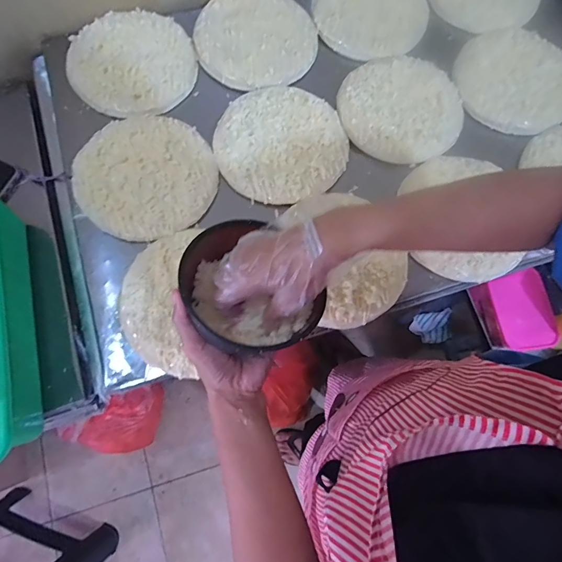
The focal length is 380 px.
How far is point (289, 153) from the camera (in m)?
0.575
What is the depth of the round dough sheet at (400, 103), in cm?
60.9
